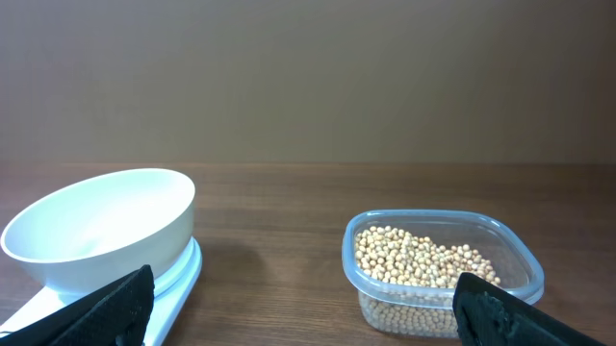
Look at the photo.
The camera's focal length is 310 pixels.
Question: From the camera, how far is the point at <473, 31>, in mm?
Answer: 508

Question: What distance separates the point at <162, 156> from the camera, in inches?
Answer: 26.4

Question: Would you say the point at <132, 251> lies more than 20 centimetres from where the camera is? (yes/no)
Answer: yes

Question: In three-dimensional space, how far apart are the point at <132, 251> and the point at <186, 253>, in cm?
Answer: 8.2

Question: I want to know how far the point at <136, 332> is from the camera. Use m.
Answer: 0.085

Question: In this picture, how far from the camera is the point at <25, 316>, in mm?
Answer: 291

